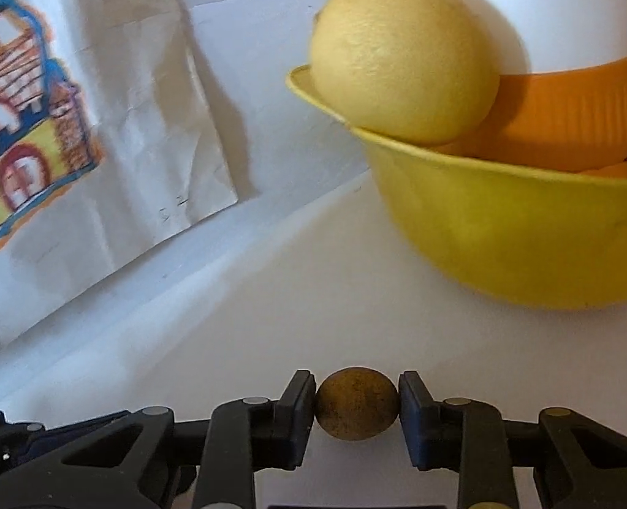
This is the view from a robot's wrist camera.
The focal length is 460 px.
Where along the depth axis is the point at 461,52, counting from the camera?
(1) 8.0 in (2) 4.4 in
2
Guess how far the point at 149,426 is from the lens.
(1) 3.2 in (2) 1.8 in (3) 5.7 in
1
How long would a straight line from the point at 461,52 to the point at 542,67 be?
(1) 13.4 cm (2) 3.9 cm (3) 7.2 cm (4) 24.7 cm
2
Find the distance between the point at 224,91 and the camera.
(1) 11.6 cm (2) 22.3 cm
2
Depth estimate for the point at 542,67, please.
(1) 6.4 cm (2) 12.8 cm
2
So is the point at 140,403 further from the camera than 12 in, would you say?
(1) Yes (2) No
2
